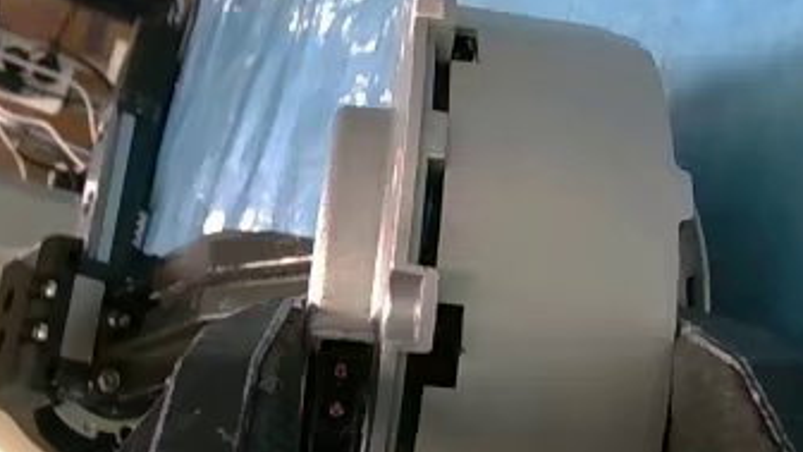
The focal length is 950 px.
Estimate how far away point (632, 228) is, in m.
0.105
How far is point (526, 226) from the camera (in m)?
0.103
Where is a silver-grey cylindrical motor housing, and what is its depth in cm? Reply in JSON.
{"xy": [529, 362], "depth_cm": 9.8}
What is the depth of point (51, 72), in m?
1.090
